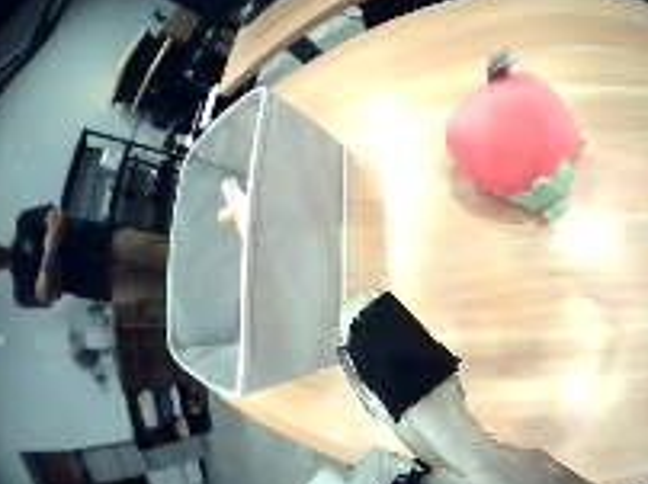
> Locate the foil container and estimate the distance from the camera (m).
not in the image
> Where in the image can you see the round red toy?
<514, 129>
